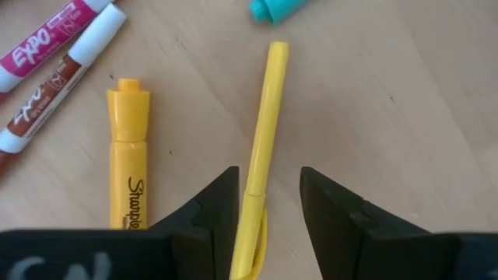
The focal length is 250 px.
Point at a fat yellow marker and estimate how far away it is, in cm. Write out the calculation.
Location: (128, 98)
Opposite edges: (110, 154), (146, 154)
Apparent size = 146 - 110 = 36 px
True size ≈ 1.6 cm
Distance from the camera = focal length * true size / apparent size = 250 * 1.6 / 36 = 11.1 cm
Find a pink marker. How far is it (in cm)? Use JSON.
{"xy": [78, 12], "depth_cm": 11.0}
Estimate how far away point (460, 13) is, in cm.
11.7
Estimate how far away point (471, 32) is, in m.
0.118
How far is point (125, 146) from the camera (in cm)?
11.7
